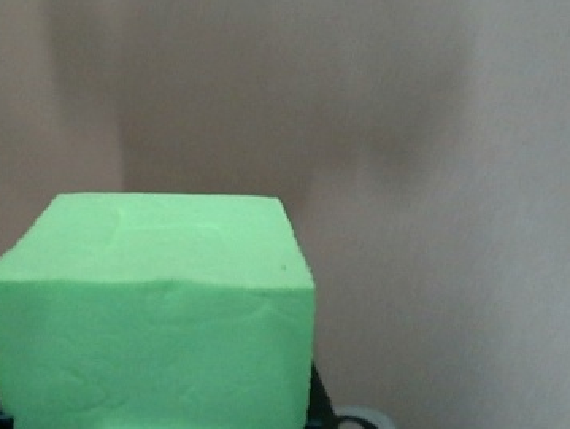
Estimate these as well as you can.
1. camera to the green block near <150, 312> distance pls
A) 6.3 cm
B) 10.6 cm
B) 10.6 cm
2. So which is further, the point at <478, 304> or the point at <56, 371>?
A) the point at <478, 304>
B) the point at <56, 371>
A) the point at <478, 304>
3. Please tell me whether the point at <516, 50> or the point at <15, 343> is farther from the camera.
A) the point at <516, 50>
B) the point at <15, 343>
A) the point at <516, 50>
4. What's the spatial distance between the point at <56, 371> and the green block near <150, 312>? (Unit: centimetres)
2.1 cm
5. Find the depth of the point at <200, 347>.
A) 5.4 cm
B) 10.8 cm
C) 21.8 cm
B) 10.8 cm
6. What is the distance between the camera and the point at <80, 393>?
A) 20.2 cm
B) 37.2 cm
C) 10.9 cm
C) 10.9 cm
7. Give me the range from the camera to the point at <134, 282>.
A) 10.4 cm
B) 6.2 cm
A) 10.4 cm
